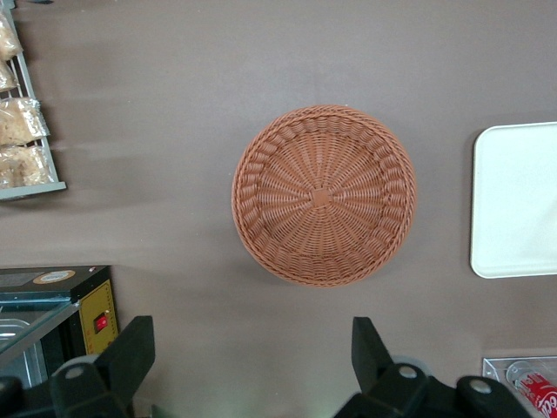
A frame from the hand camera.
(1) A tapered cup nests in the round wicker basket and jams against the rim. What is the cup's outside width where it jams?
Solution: about 276 millimetres
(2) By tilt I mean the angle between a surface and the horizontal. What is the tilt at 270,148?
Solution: about 54°
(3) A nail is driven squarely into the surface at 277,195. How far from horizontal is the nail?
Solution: about 88°
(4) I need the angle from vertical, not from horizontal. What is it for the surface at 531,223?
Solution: about 90°
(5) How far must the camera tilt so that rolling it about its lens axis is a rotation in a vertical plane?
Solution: about 80°
